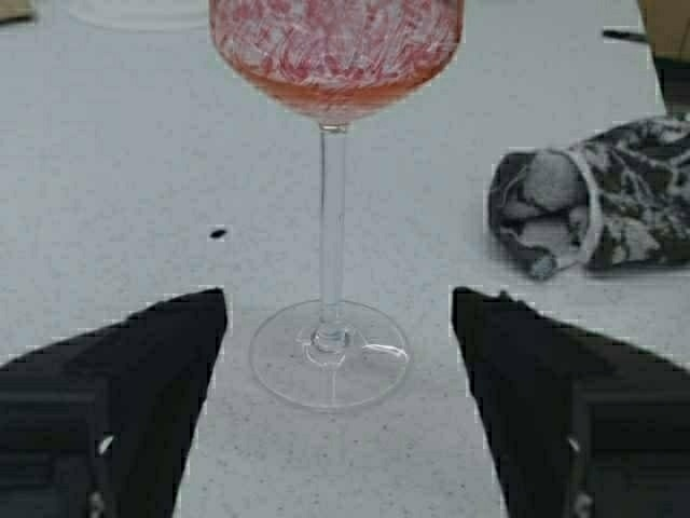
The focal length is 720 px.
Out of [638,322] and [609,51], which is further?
[609,51]

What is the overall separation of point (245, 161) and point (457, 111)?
0.164 m

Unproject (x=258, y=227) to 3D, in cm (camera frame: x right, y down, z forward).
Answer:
(-4.8, -2.8, 38.1)

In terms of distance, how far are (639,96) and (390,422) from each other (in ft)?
1.273

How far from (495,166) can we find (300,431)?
0.243 m

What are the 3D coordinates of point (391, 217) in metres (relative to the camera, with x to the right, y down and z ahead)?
(0.024, -0.034, 0.388)

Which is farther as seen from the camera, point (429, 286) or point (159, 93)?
point (159, 93)

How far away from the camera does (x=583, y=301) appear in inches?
12.71

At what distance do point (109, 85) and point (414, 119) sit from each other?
0.249 meters

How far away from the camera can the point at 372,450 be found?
25.1cm

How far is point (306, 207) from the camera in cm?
39.8

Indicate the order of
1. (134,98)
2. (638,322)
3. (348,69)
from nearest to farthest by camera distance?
(348,69) < (638,322) < (134,98)

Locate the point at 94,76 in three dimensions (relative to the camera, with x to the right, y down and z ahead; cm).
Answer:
(-20.9, -16.8, 58.8)

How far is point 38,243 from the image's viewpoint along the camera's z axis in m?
0.369

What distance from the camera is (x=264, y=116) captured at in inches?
20.19

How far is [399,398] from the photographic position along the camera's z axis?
27.3 cm

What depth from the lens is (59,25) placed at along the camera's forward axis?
721 mm

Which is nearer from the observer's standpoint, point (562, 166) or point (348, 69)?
point (348, 69)

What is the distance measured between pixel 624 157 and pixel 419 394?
22.0 cm

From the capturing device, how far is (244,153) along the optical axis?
1.506ft

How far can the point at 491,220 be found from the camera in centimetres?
37.6

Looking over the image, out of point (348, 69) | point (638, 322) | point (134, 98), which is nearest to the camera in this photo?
point (348, 69)

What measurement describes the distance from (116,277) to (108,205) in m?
0.077
